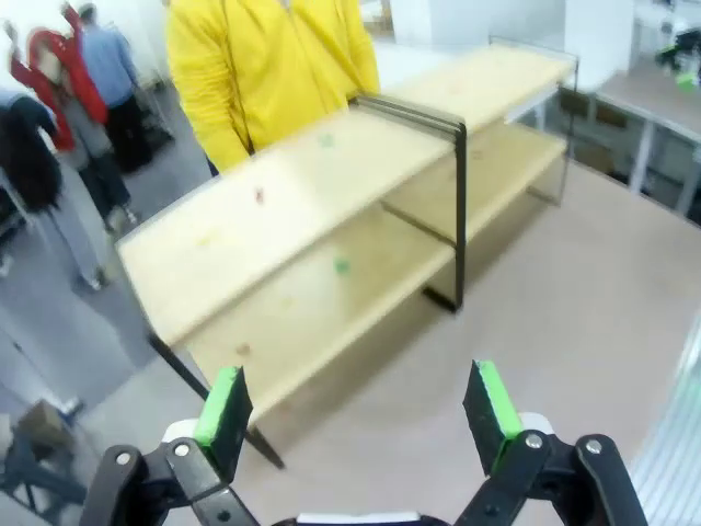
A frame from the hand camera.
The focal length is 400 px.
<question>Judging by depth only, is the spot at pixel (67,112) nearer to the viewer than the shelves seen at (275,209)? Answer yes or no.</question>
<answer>No</answer>
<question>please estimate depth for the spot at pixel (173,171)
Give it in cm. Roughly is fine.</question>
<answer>285 cm</answer>
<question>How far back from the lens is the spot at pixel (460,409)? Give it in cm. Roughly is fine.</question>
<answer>58 cm</answer>
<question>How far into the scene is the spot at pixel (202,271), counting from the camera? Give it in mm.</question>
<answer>380 mm</answer>
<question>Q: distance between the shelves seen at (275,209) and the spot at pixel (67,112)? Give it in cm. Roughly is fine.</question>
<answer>214 cm</answer>
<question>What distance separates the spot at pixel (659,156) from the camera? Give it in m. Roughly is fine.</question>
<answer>1.85 m</answer>
